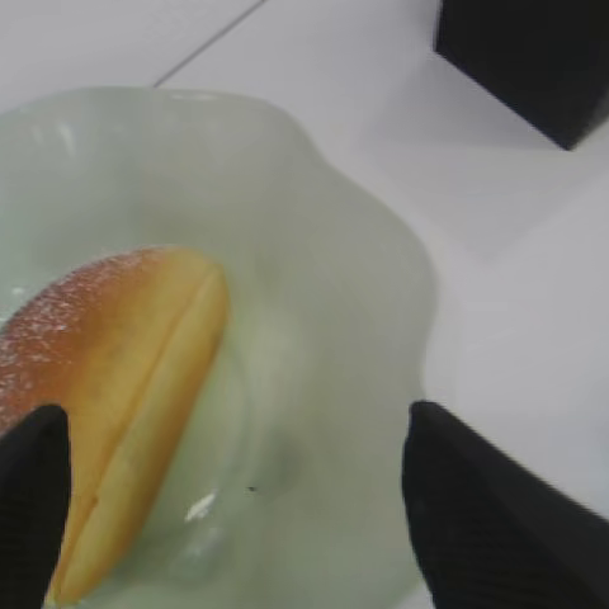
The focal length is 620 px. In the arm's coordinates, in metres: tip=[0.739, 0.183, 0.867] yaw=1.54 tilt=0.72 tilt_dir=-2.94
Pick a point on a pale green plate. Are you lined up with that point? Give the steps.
Pale green plate: pixel (339, 230)
Going straight down, the gripper lands at: (289, 470)
Gap right in the image ≈ 0.022 m
Gap up in the image ≈ 0.084 m
Image right, in the arm's axes = (cos(yaw), sin(yaw)) = (cos(1.54), sin(1.54)) = (0.031, 1.000)
Image up, in the arm's axes = (-sin(yaw), cos(yaw)) = (-1.000, 0.031)
Move = gap right * image right + gap up * image up = 0.022 * (0.031, 1.000) + 0.084 * (-1.000, 0.031) = (-0.083, 0.025) m
Target = tip + move = (0.739, 0.183) + (-0.083, 0.025) = (0.656, 0.208) m
Length of the move = sqrt((-0.083)^2 + 0.025^2) = 0.087 m
Lined up (within 0.02 m)? 0.087 >= 0.02, so no
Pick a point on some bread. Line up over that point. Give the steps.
Bread: pixel (116, 381)
Going straight down, the gripper lands at: (289, 470)
Gap right in the image ≈ -0.048 m
Gap up in the image ≈ 0.025 m
Image right, in the arm's axes = (cos(yaw), sin(yaw)) = (cos(1.54), sin(1.54)) = (0.031, 1.000)
Image up, in the arm's axes = (-sin(yaw), cos(yaw)) = (-1.000, 0.031)
Move = gap right * image right + gap up * image up = -0.048 * (0.031, 1.000) + 0.025 * (-1.000, 0.031) = (-0.026, -0.047) m
Target = tip + move = (0.739, 0.183) + (-0.026, -0.047) = (0.713, 0.136) m
Length of the move = sqrt((-0.026)^2 + (-0.047)^2) = 0.054 m
Already lined up (within 0.02 m)? 0.054 >= 0.02, so no
